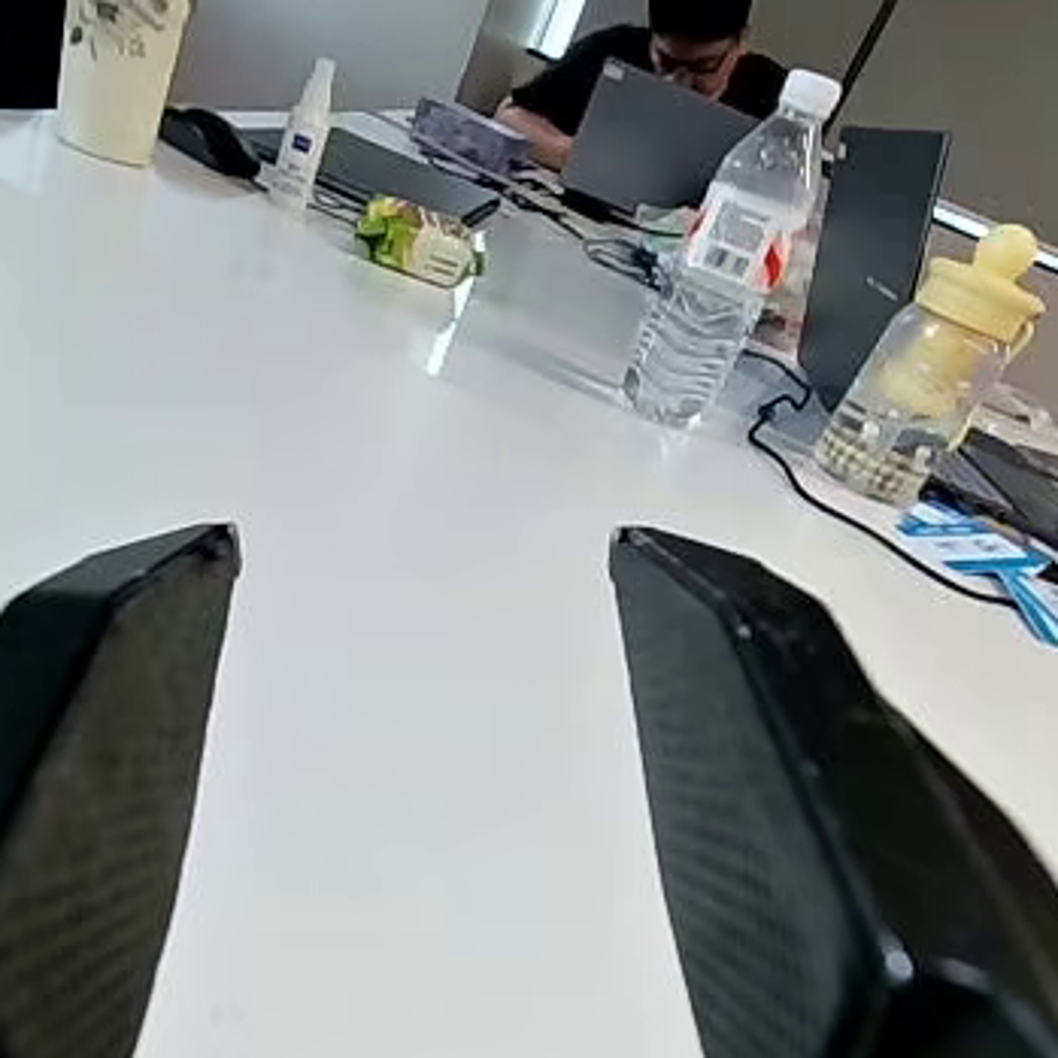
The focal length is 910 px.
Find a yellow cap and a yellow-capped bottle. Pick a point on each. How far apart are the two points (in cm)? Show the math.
Yellow cap: at (980, 295), depth ≈ 59.9 cm
Yellow-capped bottle: at (941, 356), depth ≈ 61.5 cm
Gap across the image ≈ 4.0 cm
Depth gap = 61.5 - 59.9 = 1.6 cm
Distance = √(gap across the image² + depth gap²) = √(4.0² + 1.6²) = 4.3 cm
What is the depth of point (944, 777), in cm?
6.0
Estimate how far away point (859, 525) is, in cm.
55.7
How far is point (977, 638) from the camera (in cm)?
47.2
